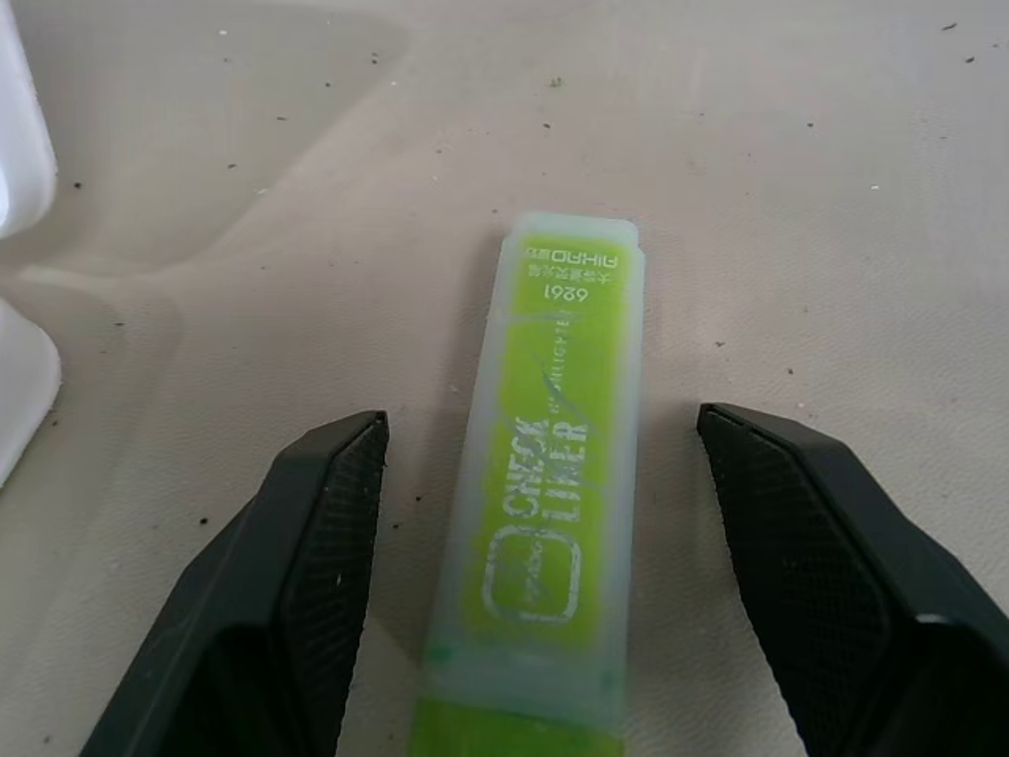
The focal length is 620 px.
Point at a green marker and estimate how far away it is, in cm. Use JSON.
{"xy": [552, 505], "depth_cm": 8.3}
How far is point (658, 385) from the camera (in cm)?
10.8
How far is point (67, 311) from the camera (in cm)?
11.8
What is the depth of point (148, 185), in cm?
13.5
